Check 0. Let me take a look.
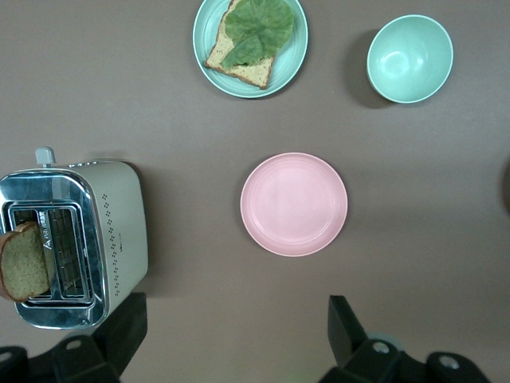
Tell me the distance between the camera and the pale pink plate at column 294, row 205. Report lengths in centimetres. 59.8 cm.
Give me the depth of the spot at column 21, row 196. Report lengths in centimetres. 42.8 cm.
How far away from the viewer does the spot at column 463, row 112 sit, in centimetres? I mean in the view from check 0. 55.2 cm.
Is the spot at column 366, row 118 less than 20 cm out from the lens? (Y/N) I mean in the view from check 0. N.
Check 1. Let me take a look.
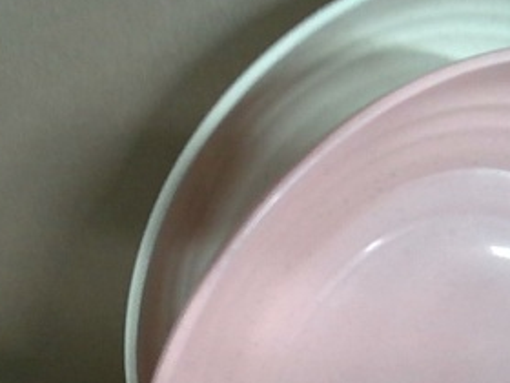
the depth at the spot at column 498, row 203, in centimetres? 17.9 cm.
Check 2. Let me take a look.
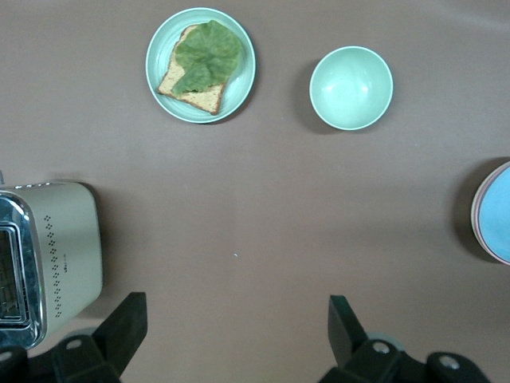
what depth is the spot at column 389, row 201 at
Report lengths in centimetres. 57.6 cm.
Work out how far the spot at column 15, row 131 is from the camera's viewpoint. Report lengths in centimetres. 61.0 cm.
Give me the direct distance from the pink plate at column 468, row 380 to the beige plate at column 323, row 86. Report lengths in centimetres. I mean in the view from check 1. 8.8 cm.
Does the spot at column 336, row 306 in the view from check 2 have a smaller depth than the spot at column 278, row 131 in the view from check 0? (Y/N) Y.
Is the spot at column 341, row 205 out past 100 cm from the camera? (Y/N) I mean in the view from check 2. N.
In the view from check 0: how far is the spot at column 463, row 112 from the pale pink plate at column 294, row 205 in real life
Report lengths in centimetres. 34.6 cm.
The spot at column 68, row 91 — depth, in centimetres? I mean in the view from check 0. 58.5 cm.
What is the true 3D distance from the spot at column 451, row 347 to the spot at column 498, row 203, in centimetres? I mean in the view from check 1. 4.0 cm.
